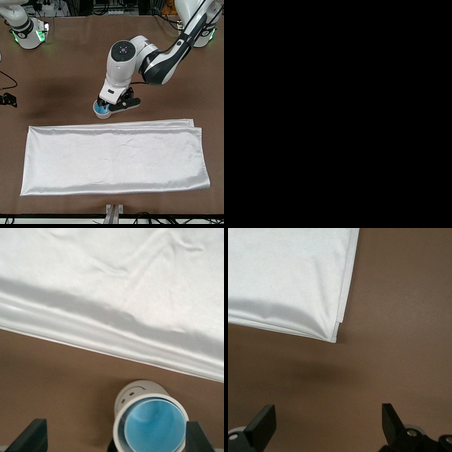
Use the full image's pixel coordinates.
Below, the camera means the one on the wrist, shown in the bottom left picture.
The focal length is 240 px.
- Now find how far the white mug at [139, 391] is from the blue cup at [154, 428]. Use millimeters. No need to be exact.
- 79 mm
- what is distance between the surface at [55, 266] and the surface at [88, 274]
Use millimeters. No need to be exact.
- 48 mm
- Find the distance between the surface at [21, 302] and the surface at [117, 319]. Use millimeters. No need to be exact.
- 138 mm
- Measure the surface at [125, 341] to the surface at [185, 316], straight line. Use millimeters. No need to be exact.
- 99 mm
